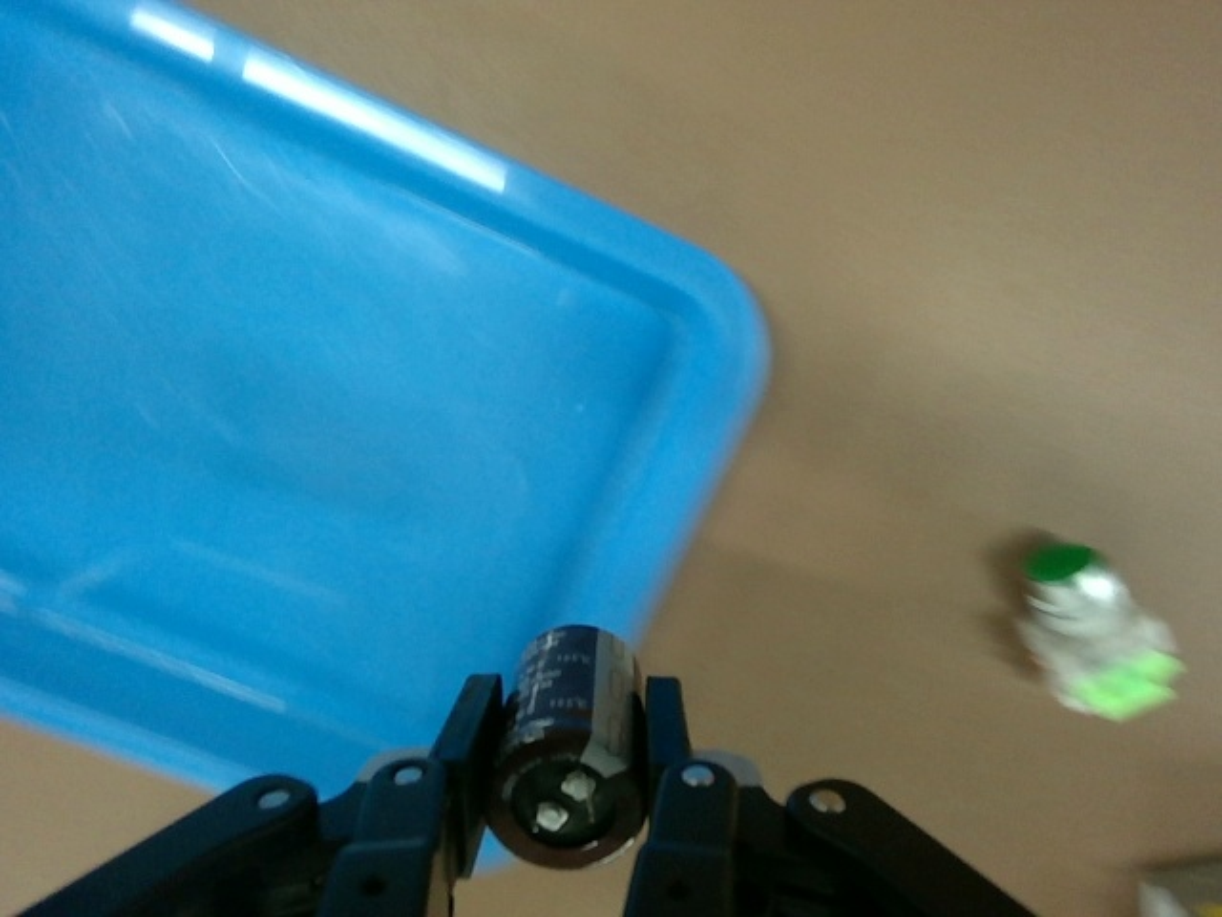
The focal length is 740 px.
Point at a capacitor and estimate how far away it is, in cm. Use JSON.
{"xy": [566, 746], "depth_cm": 13.0}
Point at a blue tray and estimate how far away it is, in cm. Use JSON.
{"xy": [289, 440], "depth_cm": 27.9}
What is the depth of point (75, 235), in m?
0.259
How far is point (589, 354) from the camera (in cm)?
26.9
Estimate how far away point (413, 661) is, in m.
0.305
